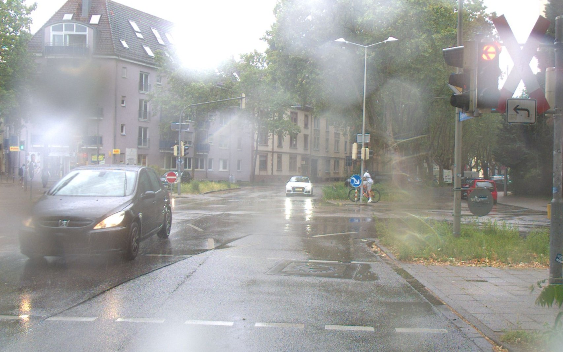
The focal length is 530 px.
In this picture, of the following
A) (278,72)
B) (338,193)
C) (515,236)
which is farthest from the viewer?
(278,72)

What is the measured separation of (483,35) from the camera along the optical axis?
7.01 meters

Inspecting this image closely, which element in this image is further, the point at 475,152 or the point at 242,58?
the point at 242,58

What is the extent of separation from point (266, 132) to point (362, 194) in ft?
113

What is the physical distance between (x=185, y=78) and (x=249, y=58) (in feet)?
39.6

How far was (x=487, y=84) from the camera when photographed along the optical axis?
704 centimetres

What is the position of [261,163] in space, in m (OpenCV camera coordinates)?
(-2.81, -1.76, 76.07)

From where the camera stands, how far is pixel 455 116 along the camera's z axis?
23.5ft

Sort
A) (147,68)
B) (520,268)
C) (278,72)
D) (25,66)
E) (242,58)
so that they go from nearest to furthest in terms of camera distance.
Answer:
(520,268) → (278,72) → (25,66) → (147,68) → (242,58)

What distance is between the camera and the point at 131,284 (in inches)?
333

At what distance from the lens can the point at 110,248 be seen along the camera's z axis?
8.52 m

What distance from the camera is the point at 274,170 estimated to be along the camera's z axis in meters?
78.0

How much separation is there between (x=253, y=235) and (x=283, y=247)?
6.34ft

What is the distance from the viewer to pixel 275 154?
77.9 m

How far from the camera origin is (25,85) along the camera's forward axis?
37.4m

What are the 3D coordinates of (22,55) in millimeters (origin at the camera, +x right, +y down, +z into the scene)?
(-17818, -7909, 37105)

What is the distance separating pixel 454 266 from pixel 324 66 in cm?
2643

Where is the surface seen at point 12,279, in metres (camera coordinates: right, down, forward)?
(-3.94, 1.45, 7.94)

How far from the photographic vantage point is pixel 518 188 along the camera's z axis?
45.2 meters

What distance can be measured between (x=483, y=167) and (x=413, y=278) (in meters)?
1.85

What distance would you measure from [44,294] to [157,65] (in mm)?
51785

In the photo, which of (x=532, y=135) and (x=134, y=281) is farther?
(x=532, y=135)

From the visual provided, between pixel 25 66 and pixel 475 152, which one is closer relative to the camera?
pixel 475 152
